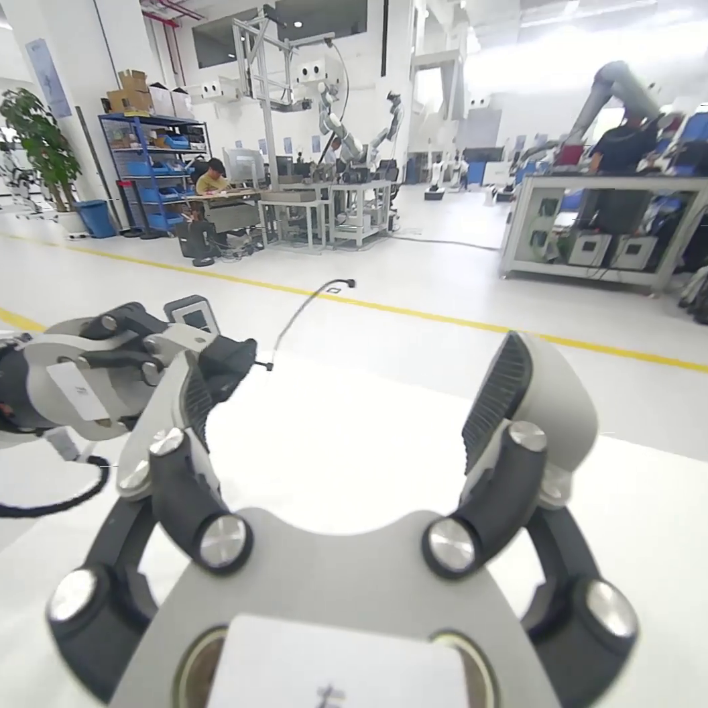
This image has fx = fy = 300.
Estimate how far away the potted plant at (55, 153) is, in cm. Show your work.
Actual size ~ 54.7 cm
Edges: (34, 166), (70, 146)
Size in the image = sqrt((70 - 34)**2 + (166 - 146)**2) = 41 px
Depth = focal length * actual size / size in the image = 300 * 54.7 / 41 = 400.2 cm
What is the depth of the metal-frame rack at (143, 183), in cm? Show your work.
Actual size ~ 142.7 cm
Edges: (117, 179), (210, 153)
Size in the image = sqrt((210 - 117)**2 + (179 - 153)**2) = 97 px
Depth = focal length * actual size / size in the image = 300 * 142.7 / 97 = 441.3 cm
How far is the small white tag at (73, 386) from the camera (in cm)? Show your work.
Actual size ~ 3.8 cm
Edges: (57, 363), (97, 419)
Size in the image = sqrt((97 - 57)**2 + (419 - 363)**2) = 69 px
Depth = focal length * actual size / size in the image = 300 * 3.8 / 69 = 16.5 cm
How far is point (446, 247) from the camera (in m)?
4.17
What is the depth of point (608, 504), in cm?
38.9
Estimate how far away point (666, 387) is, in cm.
156.8
